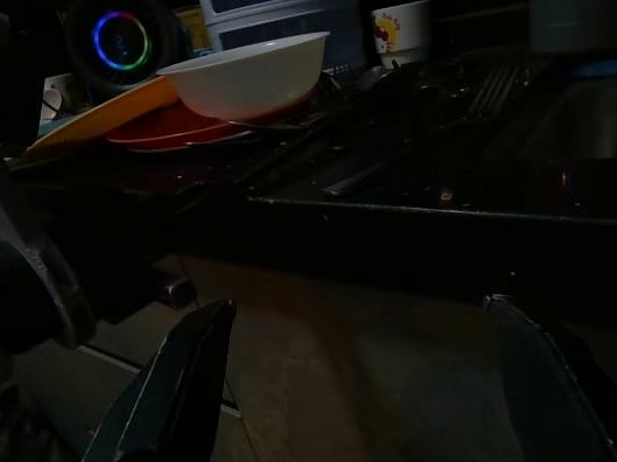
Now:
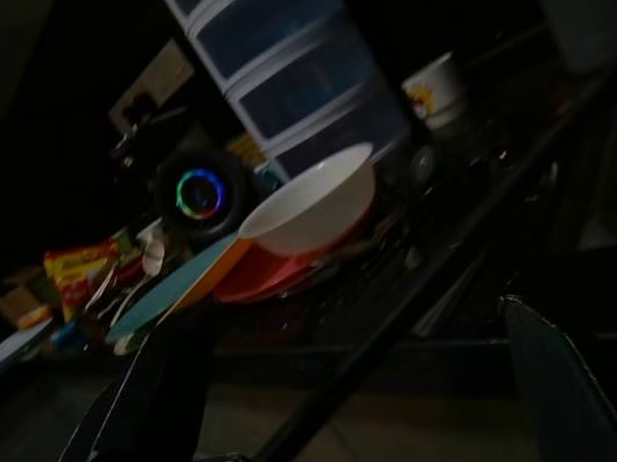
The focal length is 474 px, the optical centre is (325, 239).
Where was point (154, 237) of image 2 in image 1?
[53, 87]
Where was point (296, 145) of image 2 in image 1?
[246, 28]
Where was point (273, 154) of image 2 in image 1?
[218, 30]
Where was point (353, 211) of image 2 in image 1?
[290, 88]
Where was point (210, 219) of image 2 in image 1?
[127, 74]
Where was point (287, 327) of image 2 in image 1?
[181, 178]
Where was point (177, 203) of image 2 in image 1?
[92, 41]
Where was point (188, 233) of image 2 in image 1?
[95, 81]
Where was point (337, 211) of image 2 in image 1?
[273, 80]
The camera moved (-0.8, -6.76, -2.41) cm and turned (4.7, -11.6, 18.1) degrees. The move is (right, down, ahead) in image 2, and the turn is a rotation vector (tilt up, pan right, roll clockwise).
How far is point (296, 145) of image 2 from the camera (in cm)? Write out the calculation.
Match in image 1: (246, 28)
Lens distortion: small
Corrected for the turn = (246, 28) rotated by (-4.7, 11.6, -18.1) degrees = (290, 95)
Disparity in y = 95 - 145 = -50 px
Pixels from centre = 95 - 239 = -144 px
Depth = (focal length · move down - pixels from centre · move ahead) / disparity = (474 · (-6.76) - (-144) · (-2.41)) / (-50) = (-3204.24 - 347.04) / (-50) = -3551.28 / (-50) = 71.0 cm
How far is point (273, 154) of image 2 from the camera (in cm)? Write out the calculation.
Match in image 1: (218, 30)
Lens distortion: small
Corrected for the turn = (218, 30) rotated by (-4.7, 11.6, -18.1) degrees = (266, 107)
Disparity in y = 107 - 154 = -47 px
Pixels from centre = 107 - 239 = -132 px
Depth = (focal length · move down - pixels from centre · move ahead) / disparity = (474 · (-6.76) - (-132) · (-2.41)) / (-47) = (-3204.24 - 318.12) / (-47) = -3522.36 / (-47) = 74.9 cm
